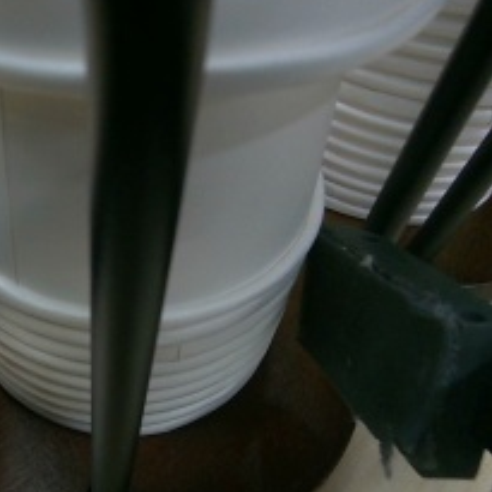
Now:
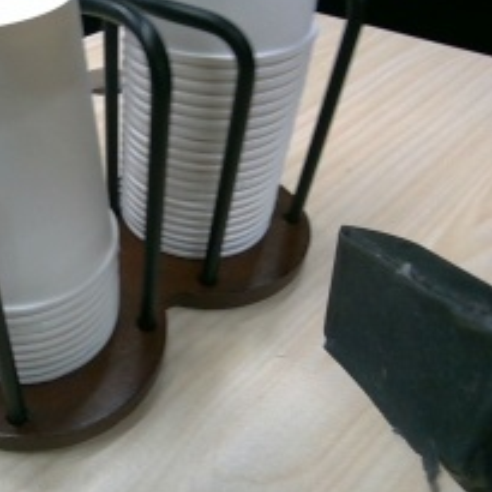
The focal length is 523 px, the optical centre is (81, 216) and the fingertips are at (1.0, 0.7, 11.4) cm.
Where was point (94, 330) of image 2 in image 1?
[254, 355]
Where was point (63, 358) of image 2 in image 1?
[198, 400]
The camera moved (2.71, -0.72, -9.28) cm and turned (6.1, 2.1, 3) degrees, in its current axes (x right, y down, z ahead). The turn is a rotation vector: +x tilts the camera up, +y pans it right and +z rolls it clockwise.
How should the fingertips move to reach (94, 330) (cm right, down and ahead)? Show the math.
Match in image 1: (254, 355)
Lens distortion: small
With the camera's turn undone = (254, 355) rotated by (-6.1, -2.1, -3) degrees = (247, 405)
Disparity in x = 247 - 94 = 153 px
Pixels from centre = 247 - 81 = 166 px
Depth = (focal length * move right - pixels from centre * move ahead) / disparity = (523 * 2.71 - 166 * (-9.28)) / 153 = (1417.33 - (-1540.48)) / 153 = 2957.81 / 153 = 19.3 cm
Right of the camera = (x - centre x) * depth / focal length = (94 - 81) * 19.3 / 523 = 0.5 cm
Down from the camera = (y - centre y) * depth / focal length = (330 - 216) * 19.3 / 523 = 4.2 cm
Offset = (right, down, depth) - fingertips = (0.5, 4.2, 19.3) - (1.0, 0.7, 11.4) = (-0.5, 3.5, 7.9) cm
Between the fingers? no
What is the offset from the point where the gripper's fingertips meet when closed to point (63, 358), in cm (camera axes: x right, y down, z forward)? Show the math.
Match in image 1: (198, 400)
Lens distortion: small
With the camera's turn undone = (198, 400) rotated by (-6.1, -2.1, -3) degrees = (194, 457)
Disparity in x = 194 - 63 = 131 px
Pixels from centre = 194 - 81 = 113 px
Depth = (focal length * move right - pixels from centre * move ahead) / disparity = (523 * 2.71 - 113 * (-9.28)) / 131 = (1417.33 - (-1048.64)) / 131 = 2465.97 / 131 = 18.8 cm
Right of the camera = (x - centre x) * depth / focal length = (63 - 81) * 18.8 / 523 = -0.6 cm
Down from the camera = (y - centre y) * depth / focal length = (358 - 216) * 18.8 / 523 = 5.1 cm
Offset = (right, down, depth) - fingertips = (-0.6, 5.1, 18.8) - (1.0, 0.7, 11.4) = (-1.6, 4.4, 7.4) cm
Between the fingers? no
